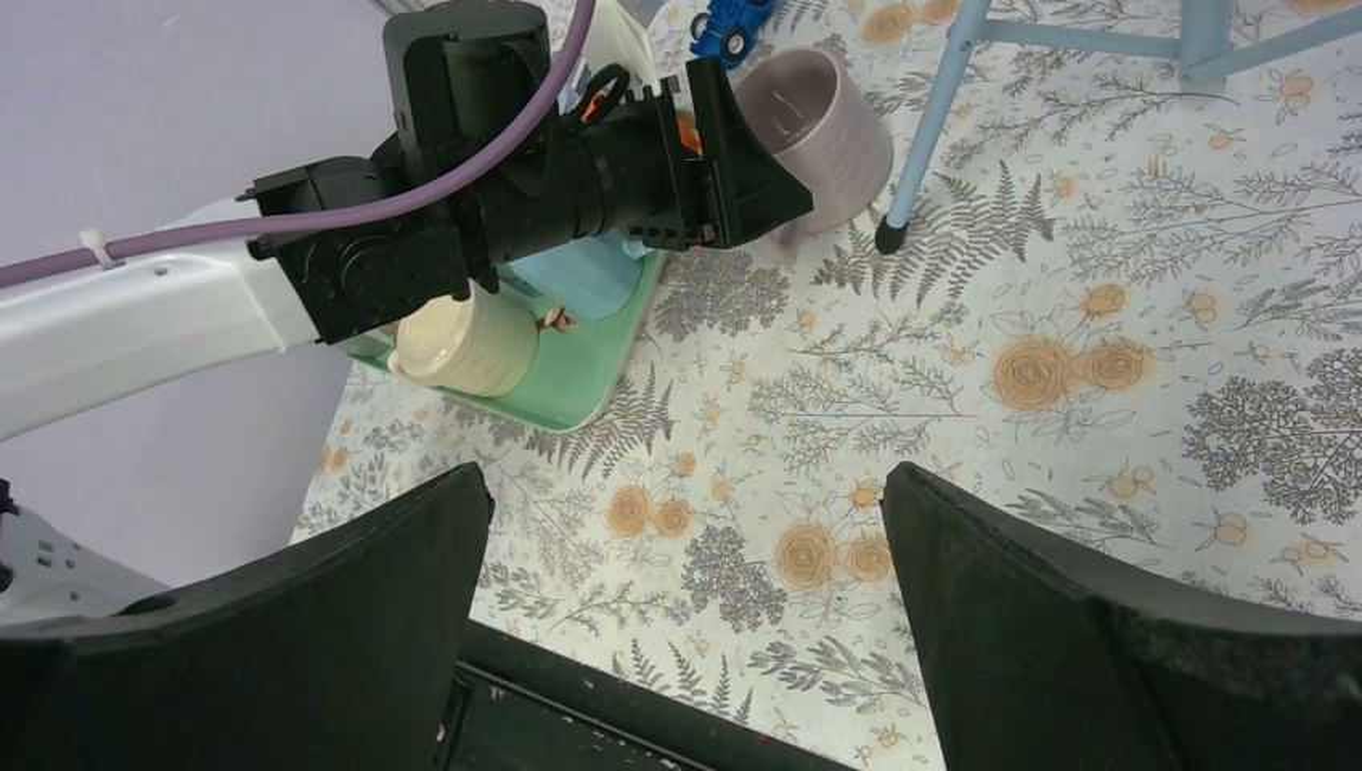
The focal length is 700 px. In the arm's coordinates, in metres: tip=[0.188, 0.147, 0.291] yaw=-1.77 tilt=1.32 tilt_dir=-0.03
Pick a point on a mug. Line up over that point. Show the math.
Mug: at (848, 153)
Going straight down, the gripper lands at: (983, 599)
Offset right in the picture ~ -0.030 m
Offset up in the picture ~ 0.278 m
Picture right, in the arm's axes = (cos(yaw), sin(yaw)) = (cos(-1.77), sin(-1.77)) = (-0.198, -0.980)
Picture up, in the arm's axes = (-sin(yaw), cos(yaw)) = (0.980, -0.198)
Move = offset right * picture right + offset up * picture up = -0.030 * (-0.198, -0.980) + 0.278 * (0.980, -0.198) = (0.278, -0.026) m
Goal = tip + move = (0.188, 0.147) + (0.278, -0.026) = (0.466, 0.121) m
Length of the move = sqrt(0.278**2 + (-0.026)**2) = 0.279 m
Lined up already (within 0.02 m)? 0.279 >= 0.02, so no
